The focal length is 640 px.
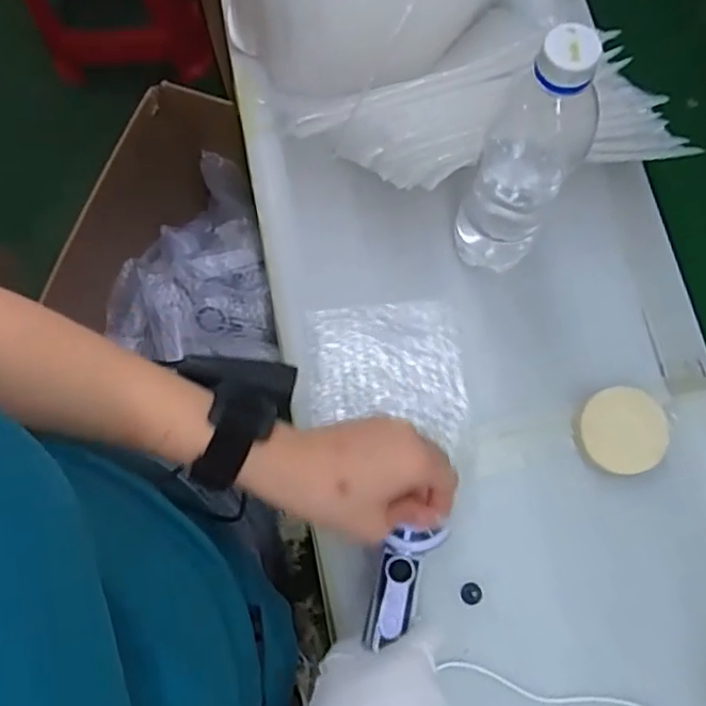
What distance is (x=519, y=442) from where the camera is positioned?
1.646 feet

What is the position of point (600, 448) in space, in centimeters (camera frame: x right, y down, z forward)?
(18.6, 7.1, 48.2)

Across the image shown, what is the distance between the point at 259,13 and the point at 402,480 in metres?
0.40

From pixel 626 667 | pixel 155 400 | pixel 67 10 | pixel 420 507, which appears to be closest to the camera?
pixel 155 400

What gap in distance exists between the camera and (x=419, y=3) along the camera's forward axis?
1.701ft

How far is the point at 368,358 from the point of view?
0.51 meters

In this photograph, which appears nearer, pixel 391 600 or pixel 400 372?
pixel 391 600

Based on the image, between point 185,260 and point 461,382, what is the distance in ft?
2.18

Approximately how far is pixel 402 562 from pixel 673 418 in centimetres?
24.5

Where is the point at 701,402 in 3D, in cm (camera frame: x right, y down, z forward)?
(27.1, 3.9, 50.2)

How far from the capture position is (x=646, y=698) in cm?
44.4

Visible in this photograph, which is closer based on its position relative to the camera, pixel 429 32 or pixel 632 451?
pixel 632 451

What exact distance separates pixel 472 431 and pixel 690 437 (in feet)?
0.55

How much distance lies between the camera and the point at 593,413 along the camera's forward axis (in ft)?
1.59

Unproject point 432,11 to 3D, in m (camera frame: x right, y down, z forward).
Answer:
(0.065, -0.280, 0.529)

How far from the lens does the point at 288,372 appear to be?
1.334ft

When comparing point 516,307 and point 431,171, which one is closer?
point 431,171

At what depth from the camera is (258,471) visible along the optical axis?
0.34 m

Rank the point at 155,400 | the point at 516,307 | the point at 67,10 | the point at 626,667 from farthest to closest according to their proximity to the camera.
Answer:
the point at 67,10, the point at 516,307, the point at 626,667, the point at 155,400

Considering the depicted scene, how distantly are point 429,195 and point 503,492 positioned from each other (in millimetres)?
249

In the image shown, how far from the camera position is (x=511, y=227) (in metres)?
0.47

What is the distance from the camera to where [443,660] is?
0.46 metres

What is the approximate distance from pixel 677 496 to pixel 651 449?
0.05m
